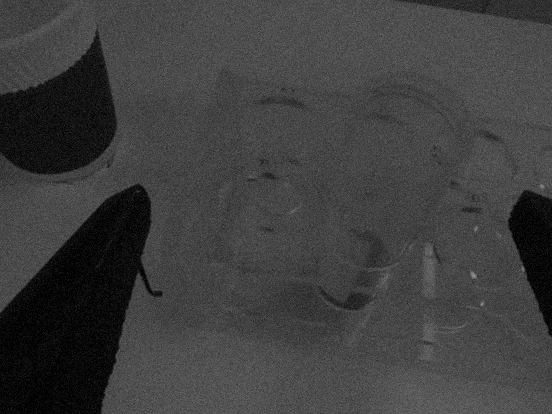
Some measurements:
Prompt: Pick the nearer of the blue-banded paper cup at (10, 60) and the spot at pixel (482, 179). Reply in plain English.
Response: In the depth comparison of the blue-banded paper cup at (10, 60) and the spot at pixel (482, 179), the closer one is the blue-banded paper cup at (10, 60).

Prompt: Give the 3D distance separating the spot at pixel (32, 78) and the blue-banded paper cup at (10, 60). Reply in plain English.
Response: The spot at pixel (32, 78) and the blue-banded paper cup at (10, 60) sit about 1 centimeter from each other.

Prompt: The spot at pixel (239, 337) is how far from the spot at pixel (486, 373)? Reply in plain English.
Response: The vector from the spot at pixel (486, 373) to the spot at pixel (239, 337) has a length of 11 centimeters.

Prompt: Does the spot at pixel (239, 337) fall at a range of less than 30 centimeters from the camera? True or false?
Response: true

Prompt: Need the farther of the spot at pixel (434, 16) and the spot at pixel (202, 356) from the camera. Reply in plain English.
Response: Of the pair the spot at pixel (434, 16) and the spot at pixel (202, 356), the one farther out is the spot at pixel (434, 16).

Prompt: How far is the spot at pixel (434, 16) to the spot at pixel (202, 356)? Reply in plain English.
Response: The segment joining the spot at pixel (434, 16) and the spot at pixel (202, 356) has a length of 26 centimeters.

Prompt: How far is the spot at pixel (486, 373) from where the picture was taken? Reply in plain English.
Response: The spot at pixel (486, 373) lies at roughly 19 centimeters from the camera.

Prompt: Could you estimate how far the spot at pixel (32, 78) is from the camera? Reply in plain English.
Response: The spot at pixel (32, 78) sits 18 centimeters from the camera.

